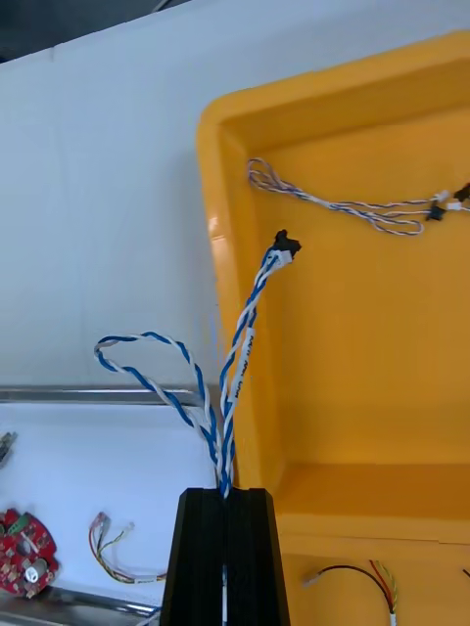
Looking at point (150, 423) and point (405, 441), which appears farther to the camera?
point (150, 423)

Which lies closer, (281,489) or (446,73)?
(446,73)

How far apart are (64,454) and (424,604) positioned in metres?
0.35

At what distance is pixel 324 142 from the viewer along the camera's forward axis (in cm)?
29.9

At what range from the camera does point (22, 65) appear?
372 millimetres

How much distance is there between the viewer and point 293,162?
307 mm

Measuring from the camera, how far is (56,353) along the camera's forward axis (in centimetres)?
39.3

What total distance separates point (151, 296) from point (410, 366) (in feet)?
0.74

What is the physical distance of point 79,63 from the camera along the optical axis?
0.35 m

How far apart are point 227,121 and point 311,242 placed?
0.365ft

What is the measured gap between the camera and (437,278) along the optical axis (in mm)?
286

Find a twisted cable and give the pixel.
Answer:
(242,347)

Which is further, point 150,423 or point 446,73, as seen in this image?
point 150,423

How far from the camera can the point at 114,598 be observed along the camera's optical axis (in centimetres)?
40.0

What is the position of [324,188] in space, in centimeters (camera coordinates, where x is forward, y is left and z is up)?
(30.2, -7.7, 9.8)

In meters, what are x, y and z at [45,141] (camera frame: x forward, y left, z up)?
(0.373, 0.177, 0.167)

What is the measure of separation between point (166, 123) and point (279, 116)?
12.3cm

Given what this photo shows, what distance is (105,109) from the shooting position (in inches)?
13.86
